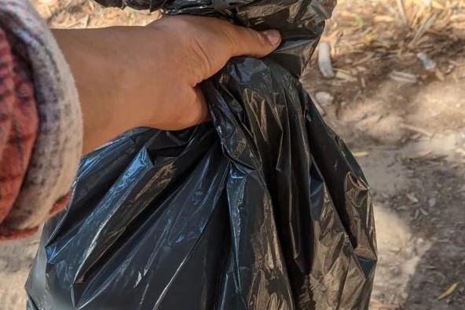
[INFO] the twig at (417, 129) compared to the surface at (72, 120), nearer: the surface at (72, 120)
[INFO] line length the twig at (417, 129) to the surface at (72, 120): 122 cm
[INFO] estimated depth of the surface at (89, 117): 99 cm
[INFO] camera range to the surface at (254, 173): 119 cm
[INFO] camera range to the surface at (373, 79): 213 cm
